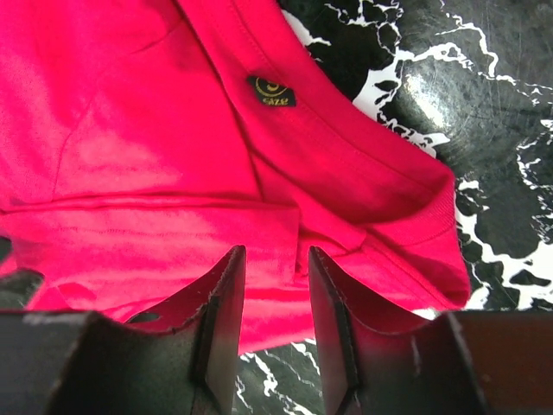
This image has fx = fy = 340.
* **the red cloth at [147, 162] along-axis distance ahead of gripper:** 4.1 cm
* **the red cloth L/R of the gripper:** left
* **the black label forward offset from the gripper tips along the tool axis:** 3.8 cm
